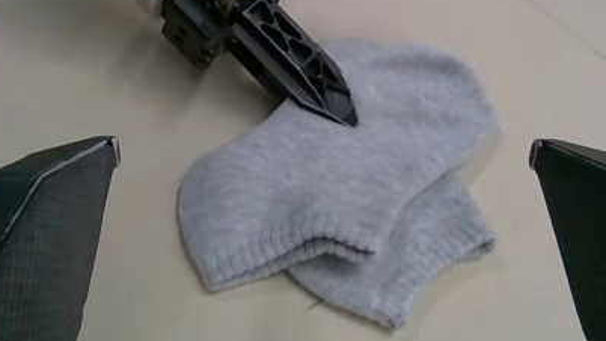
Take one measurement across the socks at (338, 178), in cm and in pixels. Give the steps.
Actual size ~ 9.8 cm
Edge pixels: (276, 110), (431, 281)
Apparent size = sqrt((431 - 276)**2 + (281 - 110)**2) = 231 px
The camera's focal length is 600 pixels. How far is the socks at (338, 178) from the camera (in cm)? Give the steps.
Depth = focal length * actual size / apparent size = 600 * 9.8 / 231 = 25.5 cm
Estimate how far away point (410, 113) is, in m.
0.294
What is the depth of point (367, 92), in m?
0.302
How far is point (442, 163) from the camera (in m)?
0.267
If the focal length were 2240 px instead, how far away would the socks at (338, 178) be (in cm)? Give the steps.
Depth = focal length * actual size / apparent size = 2240 * 9.8 / 231 = 95.0 cm
